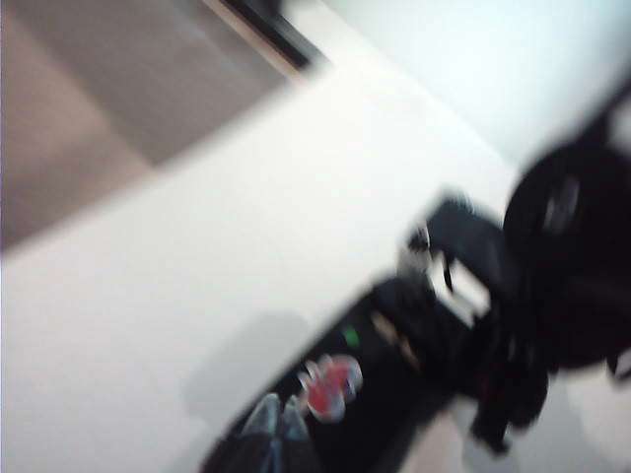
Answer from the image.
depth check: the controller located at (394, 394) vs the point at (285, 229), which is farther point at (285, 229)
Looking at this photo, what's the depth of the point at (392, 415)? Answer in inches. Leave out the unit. 12.1
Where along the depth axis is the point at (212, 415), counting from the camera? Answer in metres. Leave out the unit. 0.302
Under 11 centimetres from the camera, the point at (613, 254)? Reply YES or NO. NO
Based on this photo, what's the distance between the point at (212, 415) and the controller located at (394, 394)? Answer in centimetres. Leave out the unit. 12.6
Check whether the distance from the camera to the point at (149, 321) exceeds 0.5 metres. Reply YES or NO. NO
